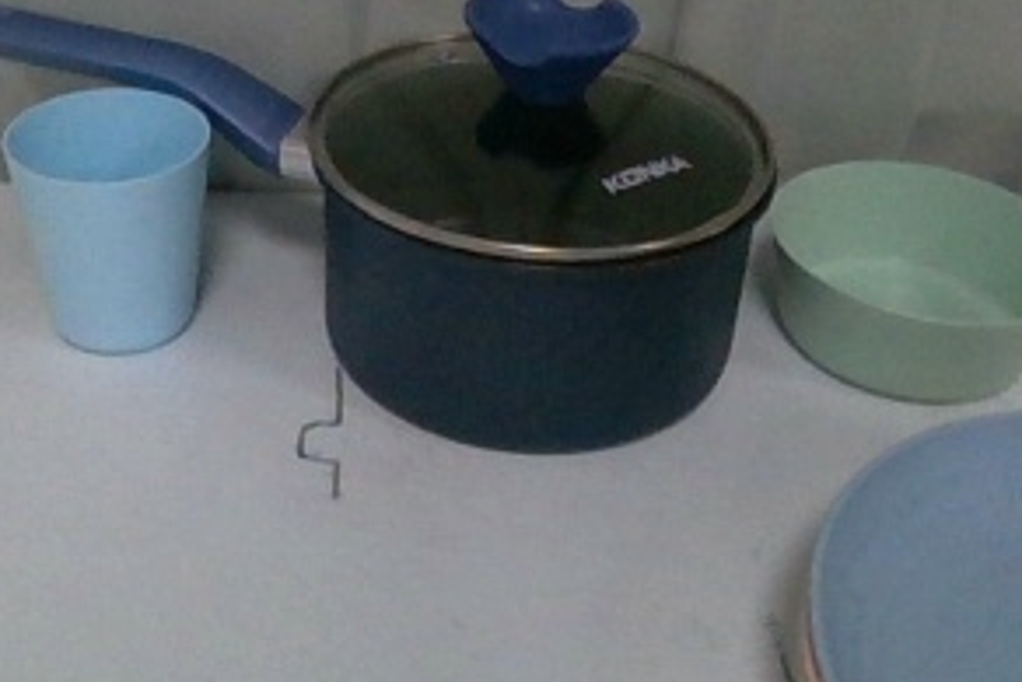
(1) How wide does the hand have to open to take the blue cup?
Solution: 6.5 centimetres
(2) Need the blue cup's length.
Solution: 10.3 centimetres
(3) What's the depth of the light blue plate in this frame?
Solution: 43.7 centimetres
